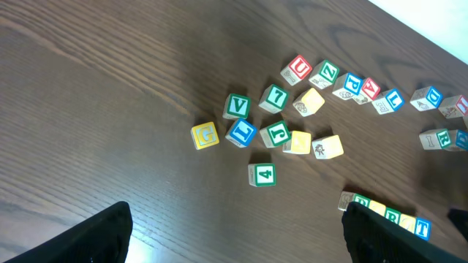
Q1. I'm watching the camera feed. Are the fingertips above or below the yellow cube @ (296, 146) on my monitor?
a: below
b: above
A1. a

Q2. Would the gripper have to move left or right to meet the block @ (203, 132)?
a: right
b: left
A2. b

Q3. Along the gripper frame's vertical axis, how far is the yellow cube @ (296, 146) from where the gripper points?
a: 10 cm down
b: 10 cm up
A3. a

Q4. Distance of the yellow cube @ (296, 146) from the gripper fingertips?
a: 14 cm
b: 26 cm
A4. b

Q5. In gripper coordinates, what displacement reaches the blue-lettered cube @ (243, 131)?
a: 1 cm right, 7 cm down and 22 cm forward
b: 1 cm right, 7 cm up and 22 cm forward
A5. a

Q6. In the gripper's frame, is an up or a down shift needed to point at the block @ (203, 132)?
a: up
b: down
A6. b

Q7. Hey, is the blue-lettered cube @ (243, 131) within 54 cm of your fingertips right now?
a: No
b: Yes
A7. b

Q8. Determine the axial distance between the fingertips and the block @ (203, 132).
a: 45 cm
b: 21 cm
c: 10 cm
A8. b

